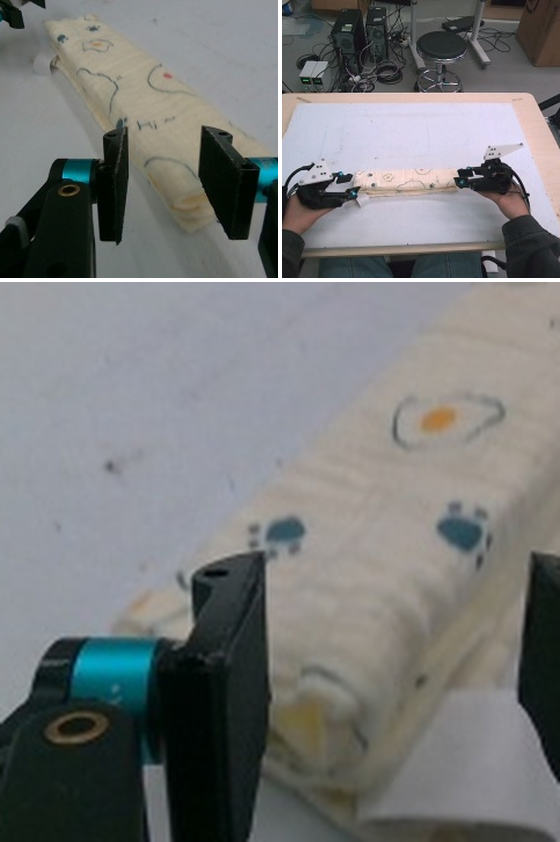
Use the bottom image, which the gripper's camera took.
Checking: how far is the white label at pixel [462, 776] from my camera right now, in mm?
~142 millimeters
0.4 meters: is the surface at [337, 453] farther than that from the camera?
nope
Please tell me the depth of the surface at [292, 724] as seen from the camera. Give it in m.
~0.121 meters
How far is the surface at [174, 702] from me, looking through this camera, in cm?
~7.5 centimeters
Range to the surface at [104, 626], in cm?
~18.3 centimeters
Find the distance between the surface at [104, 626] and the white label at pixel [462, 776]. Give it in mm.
~97 millimeters
